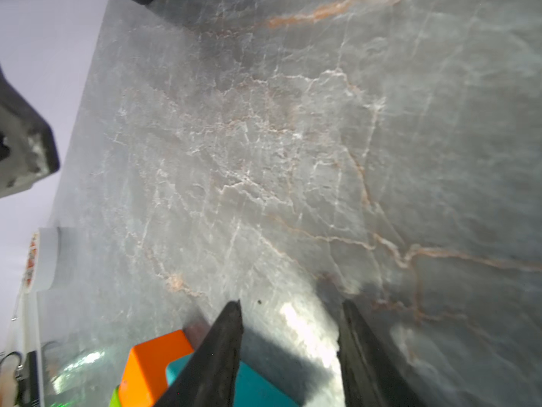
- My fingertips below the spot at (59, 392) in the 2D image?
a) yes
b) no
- b
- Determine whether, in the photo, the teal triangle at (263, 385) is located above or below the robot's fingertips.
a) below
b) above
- a
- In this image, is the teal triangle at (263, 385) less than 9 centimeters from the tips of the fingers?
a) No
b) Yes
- b
